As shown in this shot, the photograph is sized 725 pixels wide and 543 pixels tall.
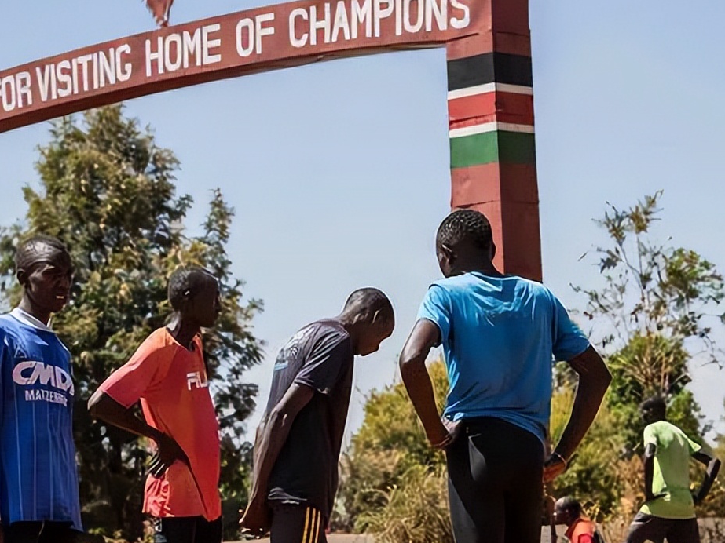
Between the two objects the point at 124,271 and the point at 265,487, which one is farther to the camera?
the point at 124,271

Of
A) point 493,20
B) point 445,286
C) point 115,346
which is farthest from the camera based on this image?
point 115,346

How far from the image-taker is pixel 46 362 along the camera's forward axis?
18.8 ft

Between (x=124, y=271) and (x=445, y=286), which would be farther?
(x=124, y=271)

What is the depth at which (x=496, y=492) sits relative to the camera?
5495 millimetres

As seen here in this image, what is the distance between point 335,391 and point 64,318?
20483mm

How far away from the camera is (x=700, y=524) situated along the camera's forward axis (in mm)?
12324

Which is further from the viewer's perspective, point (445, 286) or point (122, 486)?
point (122, 486)

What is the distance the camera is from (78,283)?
26810mm

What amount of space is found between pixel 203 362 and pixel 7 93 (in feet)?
33.3

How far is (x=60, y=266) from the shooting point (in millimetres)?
5784

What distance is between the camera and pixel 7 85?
1650cm

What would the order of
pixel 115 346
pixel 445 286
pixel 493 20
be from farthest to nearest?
1. pixel 115 346
2. pixel 493 20
3. pixel 445 286

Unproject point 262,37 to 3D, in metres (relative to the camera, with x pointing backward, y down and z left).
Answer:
(-14.43, -2.22, 0.94)

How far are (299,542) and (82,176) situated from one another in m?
21.8

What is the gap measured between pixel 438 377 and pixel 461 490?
11.9 metres

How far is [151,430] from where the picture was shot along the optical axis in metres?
6.75

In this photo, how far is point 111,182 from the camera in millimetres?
26741

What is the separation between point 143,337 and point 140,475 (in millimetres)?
3151

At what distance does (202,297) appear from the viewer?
688 cm

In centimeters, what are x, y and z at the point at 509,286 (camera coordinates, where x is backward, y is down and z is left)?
(-574, 5, -55)

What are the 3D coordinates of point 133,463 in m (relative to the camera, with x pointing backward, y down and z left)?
(-27.16, 3.43, 4.08)

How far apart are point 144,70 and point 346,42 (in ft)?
8.67
